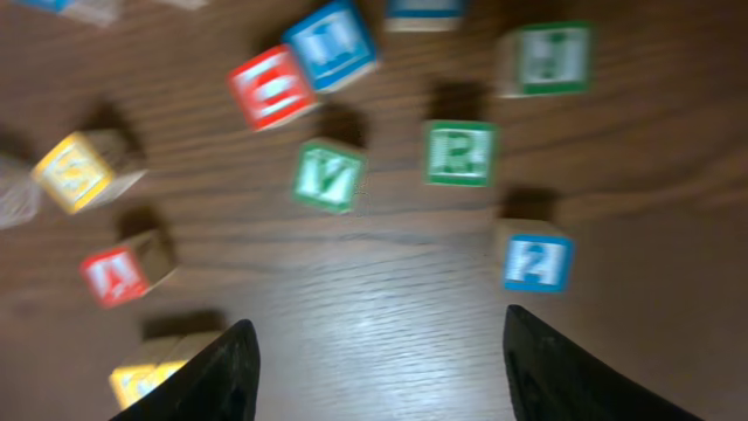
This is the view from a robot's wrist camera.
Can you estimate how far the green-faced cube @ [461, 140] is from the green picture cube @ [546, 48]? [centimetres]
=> around 5.3 cm
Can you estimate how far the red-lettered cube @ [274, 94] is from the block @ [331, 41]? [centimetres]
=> around 3.6 cm
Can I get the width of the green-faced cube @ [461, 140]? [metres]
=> around 0.031 m
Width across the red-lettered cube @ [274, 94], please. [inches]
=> around 1.3 in
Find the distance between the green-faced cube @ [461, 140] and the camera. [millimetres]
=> around 178 mm
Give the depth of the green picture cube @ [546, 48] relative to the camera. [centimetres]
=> around 16.5 cm
